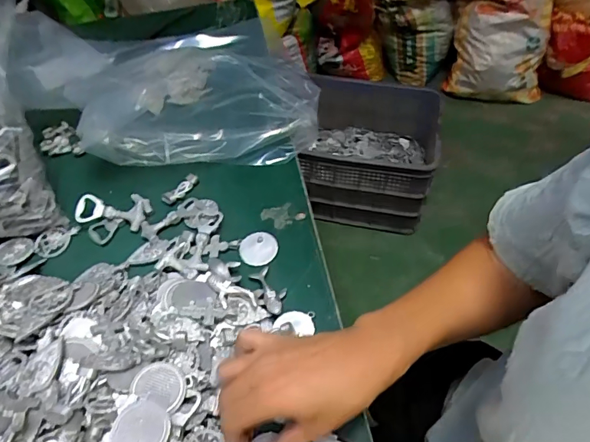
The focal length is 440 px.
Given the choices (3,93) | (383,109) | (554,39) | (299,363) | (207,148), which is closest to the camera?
(299,363)

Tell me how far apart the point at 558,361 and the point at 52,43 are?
0.72 meters

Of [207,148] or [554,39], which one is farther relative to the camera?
[554,39]

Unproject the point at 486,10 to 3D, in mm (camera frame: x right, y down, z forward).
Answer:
(659, -726, 1526)

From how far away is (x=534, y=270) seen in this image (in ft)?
1.12

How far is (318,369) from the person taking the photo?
0.29 m

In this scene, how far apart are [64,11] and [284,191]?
1269mm

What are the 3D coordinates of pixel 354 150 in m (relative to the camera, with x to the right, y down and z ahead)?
(0.187, -0.221, 1.386)

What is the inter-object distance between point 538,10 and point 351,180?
0.97 meters

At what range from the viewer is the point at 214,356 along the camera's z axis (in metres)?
0.36

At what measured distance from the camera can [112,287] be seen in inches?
16.24

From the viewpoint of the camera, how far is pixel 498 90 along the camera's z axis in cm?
172.5

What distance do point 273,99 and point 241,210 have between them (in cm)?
12.9

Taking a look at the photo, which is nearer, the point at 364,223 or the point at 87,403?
the point at 87,403

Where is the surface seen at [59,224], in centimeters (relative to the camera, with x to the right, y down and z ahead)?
(-25.0, 0.3, 47.0)

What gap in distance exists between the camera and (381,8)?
169.0 cm

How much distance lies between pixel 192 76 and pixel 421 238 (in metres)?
0.89

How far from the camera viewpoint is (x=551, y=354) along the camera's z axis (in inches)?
7.99

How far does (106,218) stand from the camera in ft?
1.52

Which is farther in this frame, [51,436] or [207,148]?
[207,148]

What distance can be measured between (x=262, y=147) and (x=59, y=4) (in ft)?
3.98

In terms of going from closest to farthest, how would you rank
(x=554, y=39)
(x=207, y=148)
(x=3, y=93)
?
1. (x=3, y=93)
2. (x=207, y=148)
3. (x=554, y=39)

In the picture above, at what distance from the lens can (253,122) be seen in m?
0.53
